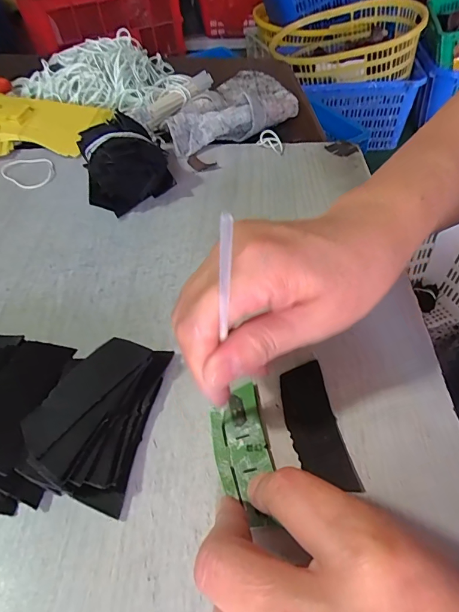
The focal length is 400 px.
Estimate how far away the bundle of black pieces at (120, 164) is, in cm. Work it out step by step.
Edges: (84, 130), (129, 212)
Actual span ≈ 8.3 cm
Span in the image = √((129 - 84)² + (212 - 130)²) = 94 px
Depth = focal length × actual span / span in the image = 400 × 8.3 / 94 = 35.3 cm
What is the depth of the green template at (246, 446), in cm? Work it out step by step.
Edges: (233, 390), (265, 526)
Actual span ≈ 7.3 cm
Span in the image = √((265 - 233)² + (526 - 390)²) = 140 px
Depth = focal length × actual span / span in the image = 400 × 7.3 / 140 = 20.9 cm
